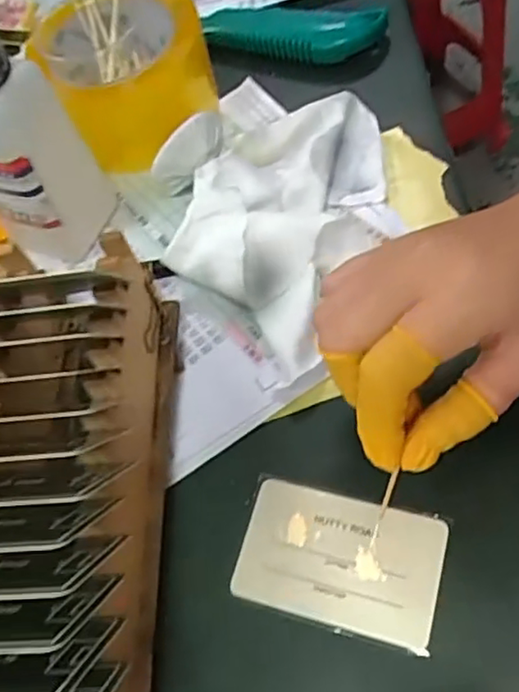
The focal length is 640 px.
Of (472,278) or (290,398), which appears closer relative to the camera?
(472,278)

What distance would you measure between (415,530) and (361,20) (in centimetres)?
32.5

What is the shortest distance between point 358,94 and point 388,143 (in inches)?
1.82

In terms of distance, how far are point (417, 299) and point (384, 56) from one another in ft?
0.876

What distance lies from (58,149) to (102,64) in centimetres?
10.0

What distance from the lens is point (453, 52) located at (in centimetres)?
142.4

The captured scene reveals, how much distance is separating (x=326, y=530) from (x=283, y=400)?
0.220 ft

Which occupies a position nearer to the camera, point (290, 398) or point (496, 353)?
point (496, 353)

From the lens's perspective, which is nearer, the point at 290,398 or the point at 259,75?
the point at 290,398

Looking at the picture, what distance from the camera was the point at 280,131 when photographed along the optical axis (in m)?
0.389

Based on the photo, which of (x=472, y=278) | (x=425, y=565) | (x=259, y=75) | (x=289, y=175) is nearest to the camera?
(x=472, y=278)

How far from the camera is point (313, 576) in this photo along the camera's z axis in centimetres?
26.9

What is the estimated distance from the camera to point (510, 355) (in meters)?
0.235

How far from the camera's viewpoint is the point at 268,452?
303 mm

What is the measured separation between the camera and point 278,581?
0.270 metres

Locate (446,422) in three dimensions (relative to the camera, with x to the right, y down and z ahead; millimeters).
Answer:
(72, 30, 244)

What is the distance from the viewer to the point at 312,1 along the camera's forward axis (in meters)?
0.449

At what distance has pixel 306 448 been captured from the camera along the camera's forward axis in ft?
0.986

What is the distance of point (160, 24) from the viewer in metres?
0.410

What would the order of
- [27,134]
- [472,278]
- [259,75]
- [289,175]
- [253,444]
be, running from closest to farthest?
[472,278], [253,444], [27,134], [289,175], [259,75]

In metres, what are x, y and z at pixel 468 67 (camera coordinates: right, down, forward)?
(0.468, -0.622, 1.458)

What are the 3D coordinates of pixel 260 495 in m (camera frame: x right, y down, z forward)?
(0.000, 0.069, 0.290)

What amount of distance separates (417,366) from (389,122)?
229 millimetres
